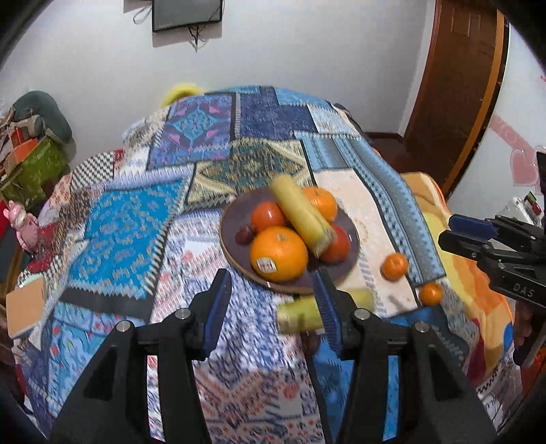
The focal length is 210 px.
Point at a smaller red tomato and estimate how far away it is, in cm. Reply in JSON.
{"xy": [336, 253], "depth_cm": 24.2}
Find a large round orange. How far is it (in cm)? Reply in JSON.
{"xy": [279, 256], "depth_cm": 20.5}
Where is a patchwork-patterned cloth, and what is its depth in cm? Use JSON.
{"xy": [137, 247], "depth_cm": 25.2}
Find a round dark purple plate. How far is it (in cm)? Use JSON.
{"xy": [238, 213], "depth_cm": 29.2}
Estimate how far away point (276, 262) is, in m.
0.203
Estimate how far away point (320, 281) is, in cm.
10.3
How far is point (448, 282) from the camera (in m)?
0.233
